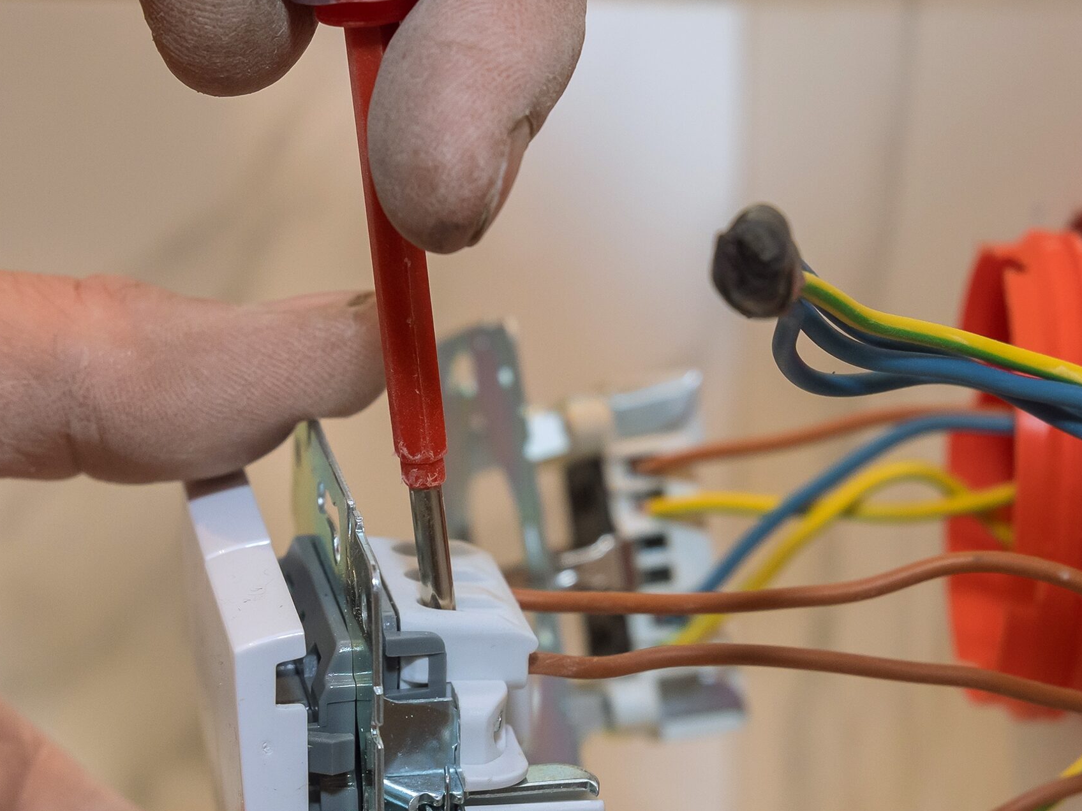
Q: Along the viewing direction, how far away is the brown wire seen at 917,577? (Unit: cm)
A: Somewhere near 33.8 cm.
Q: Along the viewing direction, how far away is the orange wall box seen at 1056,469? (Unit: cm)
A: Somewhere near 35.9 cm.
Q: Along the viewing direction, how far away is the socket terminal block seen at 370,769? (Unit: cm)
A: Somewhere near 30.2 cm.
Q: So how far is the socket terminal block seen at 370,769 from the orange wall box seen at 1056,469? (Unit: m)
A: Around 0.104 m, point to point.
